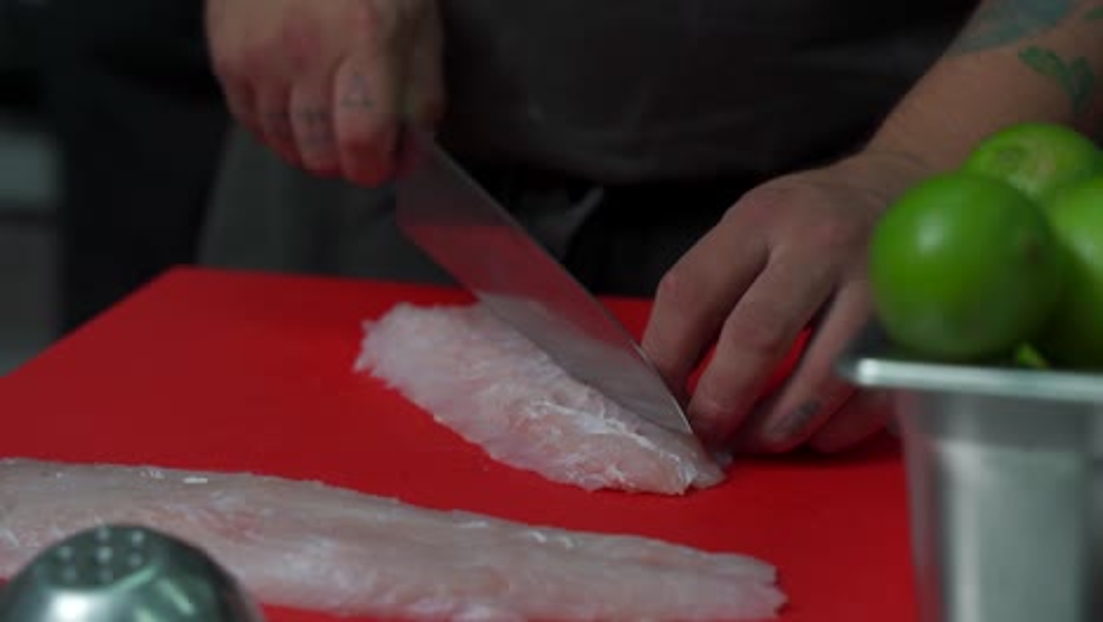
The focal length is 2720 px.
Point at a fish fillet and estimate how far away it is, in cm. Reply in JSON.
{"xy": [526, 404], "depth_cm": 120.0}
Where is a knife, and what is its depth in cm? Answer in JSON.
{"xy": [524, 281], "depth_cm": 128.1}
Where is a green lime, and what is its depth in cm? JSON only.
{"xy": [962, 267], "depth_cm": 86.2}
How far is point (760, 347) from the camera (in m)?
1.139
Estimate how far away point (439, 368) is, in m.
1.263
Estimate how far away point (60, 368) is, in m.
1.283
